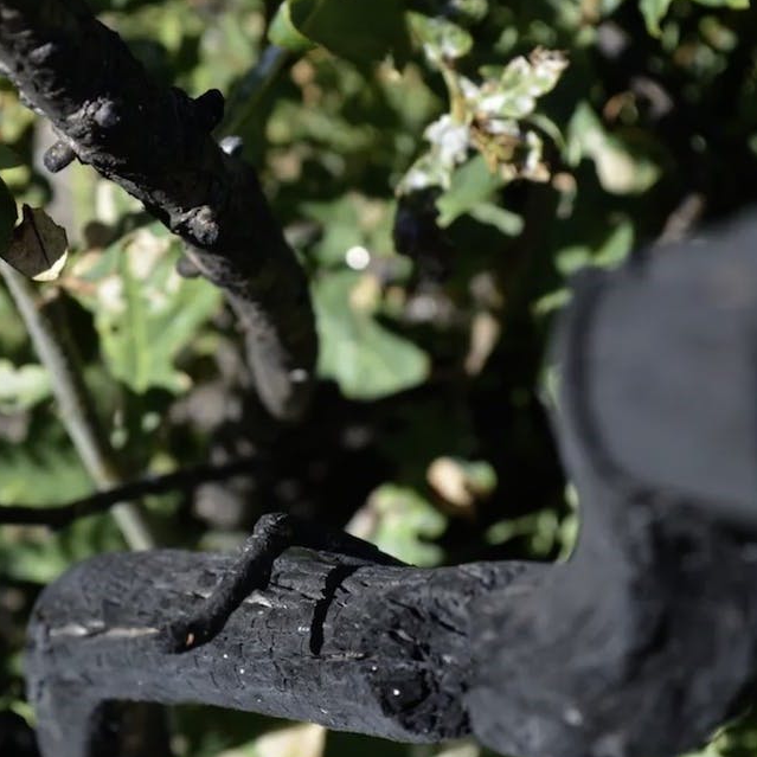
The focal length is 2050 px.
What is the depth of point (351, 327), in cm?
76.7
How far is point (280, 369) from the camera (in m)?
0.691
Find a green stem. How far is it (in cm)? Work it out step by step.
Location: (74, 402)
Endpoints: (0, 260), (142, 549)
Apparent size = √((142 − 0)² + (549 − 260)²) = 322 px
True size ≈ 10.8 cm
Distance = focal length × true size ÷ apparent size = 2050 × 10.8 ÷ 322 = 68.8 cm
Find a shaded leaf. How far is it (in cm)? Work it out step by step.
Location: (145, 308)
Endpoints: (130, 233), (159, 386)
Apparent size = √((159 − 130)² + (386 − 233)²) = 156 px
True size ≈ 5.4 cm
Distance = focal length × true size ÷ apparent size = 2050 × 5.4 ÷ 156 = 71.0 cm
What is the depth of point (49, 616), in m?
0.611
